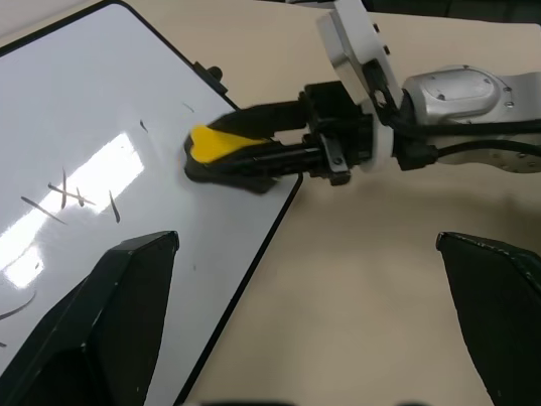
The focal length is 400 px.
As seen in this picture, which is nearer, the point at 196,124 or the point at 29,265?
the point at 29,265

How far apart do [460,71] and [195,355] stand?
0.25 m

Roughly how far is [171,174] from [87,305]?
22.6cm

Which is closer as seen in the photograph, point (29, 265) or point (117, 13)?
point (29, 265)

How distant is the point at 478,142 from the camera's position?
9.63 inches

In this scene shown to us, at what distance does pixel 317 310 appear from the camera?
252 mm

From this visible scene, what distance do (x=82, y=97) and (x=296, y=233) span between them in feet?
0.59

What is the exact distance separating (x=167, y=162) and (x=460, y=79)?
0.675 feet

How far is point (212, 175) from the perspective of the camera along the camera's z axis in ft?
0.93

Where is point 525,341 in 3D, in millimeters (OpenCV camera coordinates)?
(45, 25, 68)

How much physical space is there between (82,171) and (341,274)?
0.590 ft

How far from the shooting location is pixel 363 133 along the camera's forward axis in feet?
0.83

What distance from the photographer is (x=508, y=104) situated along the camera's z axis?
250 millimetres

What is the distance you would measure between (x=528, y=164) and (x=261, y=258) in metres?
0.20

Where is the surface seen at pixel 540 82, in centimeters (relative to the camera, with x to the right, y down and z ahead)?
(17.2, -7.7, 24.8)

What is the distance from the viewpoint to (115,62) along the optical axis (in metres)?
0.30

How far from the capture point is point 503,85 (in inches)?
10.09

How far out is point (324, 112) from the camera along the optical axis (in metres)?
0.26

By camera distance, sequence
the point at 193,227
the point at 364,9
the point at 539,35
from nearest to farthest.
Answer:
1. the point at 364,9
2. the point at 193,227
3. the point at 539,35

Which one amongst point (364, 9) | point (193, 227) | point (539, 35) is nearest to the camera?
point (364, 9)

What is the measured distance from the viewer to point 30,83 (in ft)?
0.83

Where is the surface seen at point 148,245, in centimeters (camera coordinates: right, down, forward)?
(-2.6, 0.9, 8.6)

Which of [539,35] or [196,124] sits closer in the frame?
[196,124]
